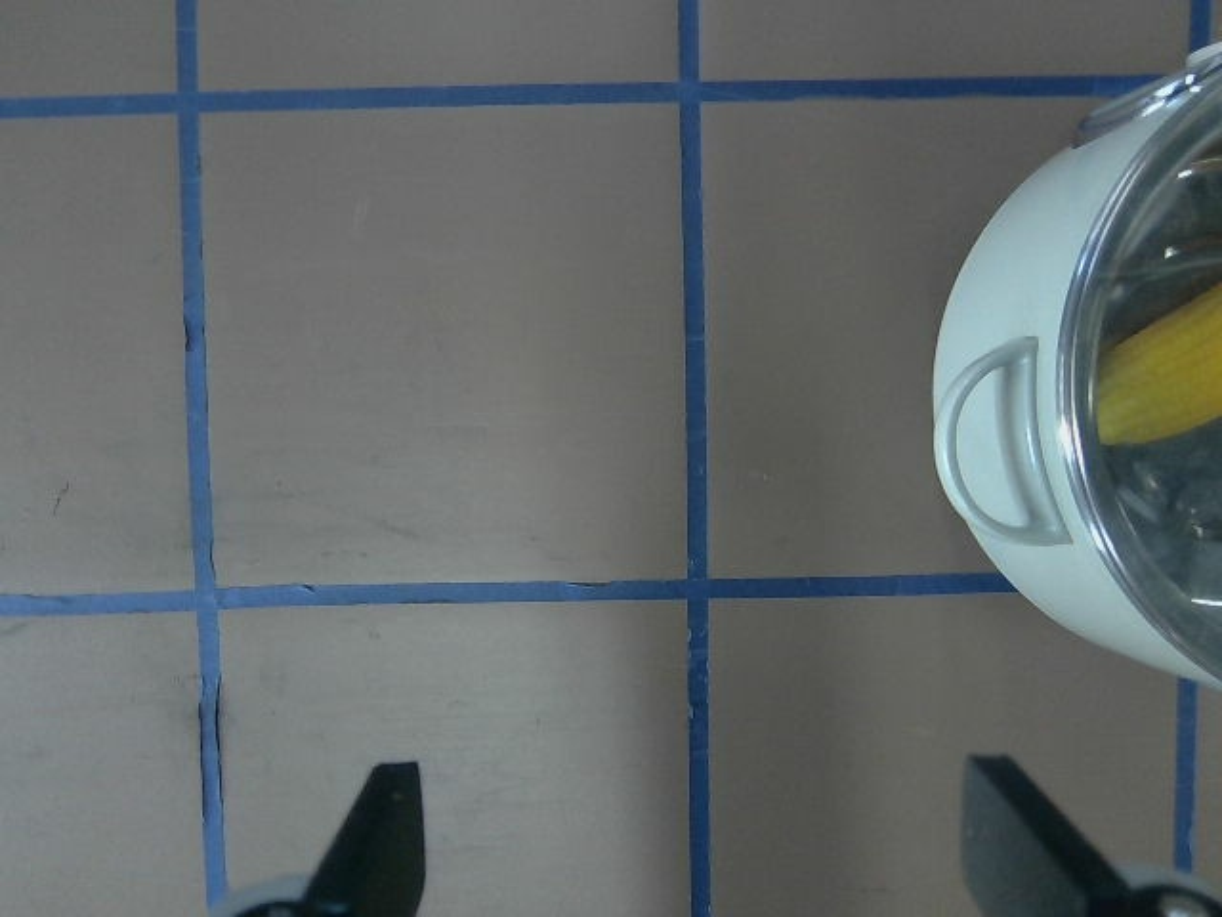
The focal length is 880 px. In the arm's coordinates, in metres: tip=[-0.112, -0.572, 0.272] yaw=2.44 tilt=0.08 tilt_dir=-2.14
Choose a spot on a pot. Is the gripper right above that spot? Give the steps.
Pot: at (1075, 400)
Where the gripper would land: (648, 563)
Error right in the image ≈ 0.137 m
Error up in the image ≈ 0.073 m
Image right, in the arm's axes = (cos(yaw), sin(yaw)) = (cos(2.44), sin(2.44)) = (-0.764, 0.645)
Image up, in the arm's axes = (-sin(yaw), cos(yaw)) = (-0.645, -0.764)
Move = error right × image right + error up × image up = 0.137 × (-0.764, 0.645) + 0.073 × (-0.645, -0.764) = (-0.152, 0.033) m
Goal = tip + move = (-0.112, -0.572) + (-0.152, 0.033) = (-0.264, -0.539) m
Distance to move = √((-0.152)² + 0.033²) = 0.156 m
Lined up (within 0.02 m)? 0.156 ≥ 0.02, so no
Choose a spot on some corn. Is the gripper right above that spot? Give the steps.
Corn: at (1159, 377)
Where the gripper would land: (648, 563)
Error right in the image ≈ 0.197 m
Error up in the image ≈ 0.084 m
Image right, in the arm's axes = (cos(yaw), sin(yaw)) = (cos(2.44), sin(2.44)) = (-0.764, 0.645)
Image up, in the arm's axes = (-sin(yaw), cos(yaw)) = (-0.645, -0.764)
Move = error right × image right + error up × image up = 0.197 × (-0.764, 0.645) + 0.084 × (-0.645, -0.764) = (-0.205, 0.063) m
Goal = tip + move = (-0.112, -0.572) + (-0.205, 0.063) = (-0.317, -0.509) m
Distance to move = √((-0.205)² + 0.063²) = 0.214 m
Lined up (within 0.02 m)? 0.214 ≥ 0.02, so no
